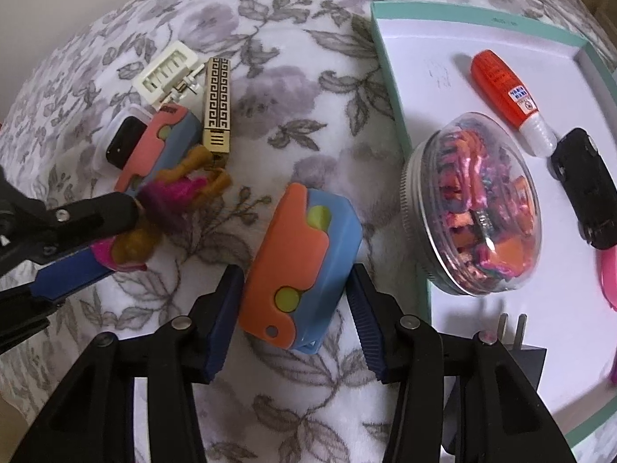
I'm about to grab the orange-blue case. How wide is it? Roughly is fine.
Answer: My estimate is 40 millimetres.
How far is the tray @ column 389, row 64 away from the orange-blue case @ column 300, row 273? Roughly is fine.
Answer: Roughly 111 millimetres.
Looking at this photo, what's the depth of the tray? Roughly is fine.
Answer: I'd say 123 millimetres.
